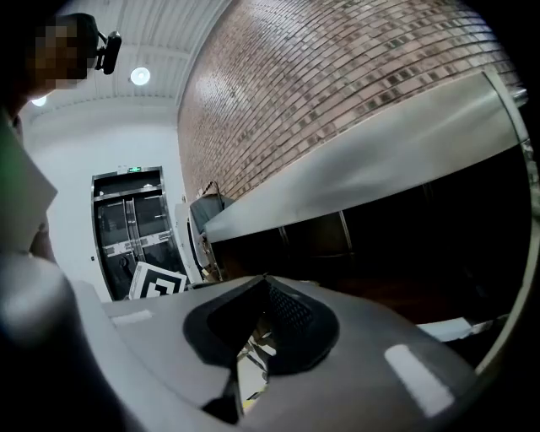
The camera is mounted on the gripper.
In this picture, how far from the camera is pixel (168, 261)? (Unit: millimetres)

2524

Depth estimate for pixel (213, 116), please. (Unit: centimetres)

132.0

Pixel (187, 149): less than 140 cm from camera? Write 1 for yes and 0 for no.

0

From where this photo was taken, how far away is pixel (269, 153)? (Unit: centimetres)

83.6

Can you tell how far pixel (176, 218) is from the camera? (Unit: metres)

2.196

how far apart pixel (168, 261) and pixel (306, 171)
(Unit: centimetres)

363.5

